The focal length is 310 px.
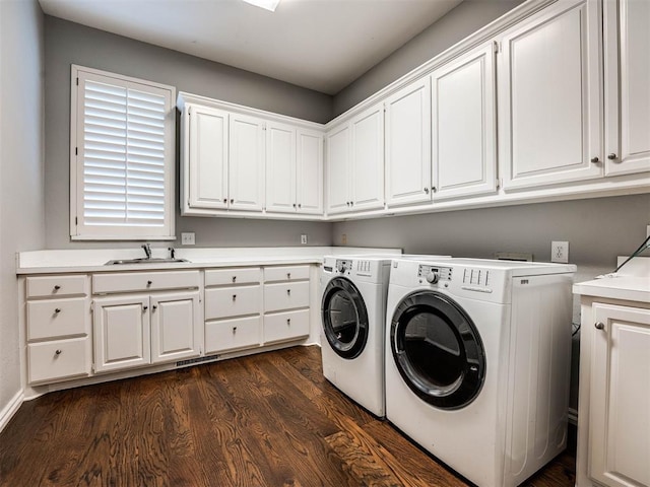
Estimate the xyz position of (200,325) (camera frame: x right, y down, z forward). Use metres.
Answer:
(-1.01, 0.66, 2.54)

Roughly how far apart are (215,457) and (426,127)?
2.30 meters

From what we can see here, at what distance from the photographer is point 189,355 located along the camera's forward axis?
2496 millimetres

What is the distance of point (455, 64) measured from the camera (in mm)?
1973

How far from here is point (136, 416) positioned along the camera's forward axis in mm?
1838

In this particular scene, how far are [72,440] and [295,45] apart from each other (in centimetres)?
323

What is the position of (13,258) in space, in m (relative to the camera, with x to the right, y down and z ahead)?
(-1.87, 0.09, 1.89)

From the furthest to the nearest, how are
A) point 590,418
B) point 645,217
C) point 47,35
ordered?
point 47,35, point 645,217, point 590,418

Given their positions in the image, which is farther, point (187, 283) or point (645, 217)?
point (187, 283)

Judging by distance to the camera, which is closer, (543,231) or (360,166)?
(543,231)

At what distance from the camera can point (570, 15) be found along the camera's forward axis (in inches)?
57.2

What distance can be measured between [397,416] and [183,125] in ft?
9.04

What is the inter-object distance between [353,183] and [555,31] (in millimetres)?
1718

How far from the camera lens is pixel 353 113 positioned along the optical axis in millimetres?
2906

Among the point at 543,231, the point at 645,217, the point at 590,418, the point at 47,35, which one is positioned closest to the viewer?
the point at 590,418

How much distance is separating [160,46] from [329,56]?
1540mm

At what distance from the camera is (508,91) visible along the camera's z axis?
171 cm

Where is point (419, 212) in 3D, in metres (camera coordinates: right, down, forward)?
(0.75, -0.24, 2.48)

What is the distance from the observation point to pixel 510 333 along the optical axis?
1.24 meters

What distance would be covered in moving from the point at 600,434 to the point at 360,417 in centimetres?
109

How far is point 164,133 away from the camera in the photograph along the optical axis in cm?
285

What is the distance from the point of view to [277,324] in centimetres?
288

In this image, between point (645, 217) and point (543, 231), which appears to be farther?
point (543, 231)
